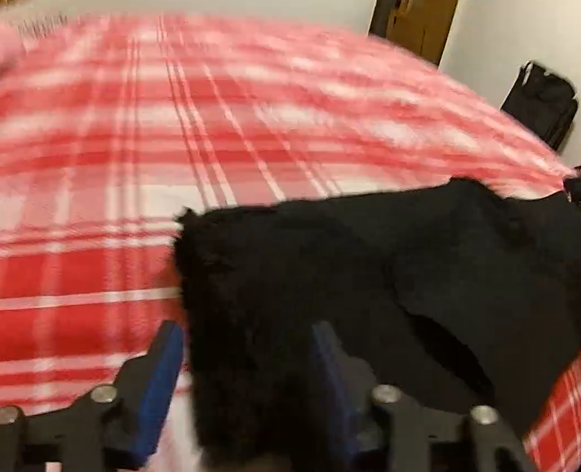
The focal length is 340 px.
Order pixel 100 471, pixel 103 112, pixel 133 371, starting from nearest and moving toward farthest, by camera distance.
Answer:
pixel 100 471 → pixel 133 371 → pixel 103 112

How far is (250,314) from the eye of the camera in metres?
0.14

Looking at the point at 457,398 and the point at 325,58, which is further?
the point at 325,58

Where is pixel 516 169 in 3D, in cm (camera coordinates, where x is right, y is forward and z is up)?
(41.7, 51.4, 12.1)

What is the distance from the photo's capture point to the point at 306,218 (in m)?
0.19

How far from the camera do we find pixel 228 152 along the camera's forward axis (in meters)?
0.30

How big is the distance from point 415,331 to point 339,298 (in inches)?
1.73

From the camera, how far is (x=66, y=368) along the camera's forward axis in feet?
0.40

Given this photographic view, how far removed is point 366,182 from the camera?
0.32 meters

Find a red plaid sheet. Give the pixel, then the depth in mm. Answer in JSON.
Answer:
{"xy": [88, 198], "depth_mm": 208}

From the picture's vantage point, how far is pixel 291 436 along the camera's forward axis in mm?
118

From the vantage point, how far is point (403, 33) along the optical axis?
7.150 feet

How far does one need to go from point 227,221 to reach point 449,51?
11.201 ft

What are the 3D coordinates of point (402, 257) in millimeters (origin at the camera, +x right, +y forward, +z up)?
(68, 196, -13)

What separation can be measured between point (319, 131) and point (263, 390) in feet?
1.05

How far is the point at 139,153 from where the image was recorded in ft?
0.87

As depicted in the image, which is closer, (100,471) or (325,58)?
(100,471)

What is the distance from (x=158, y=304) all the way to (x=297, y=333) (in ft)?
0.25
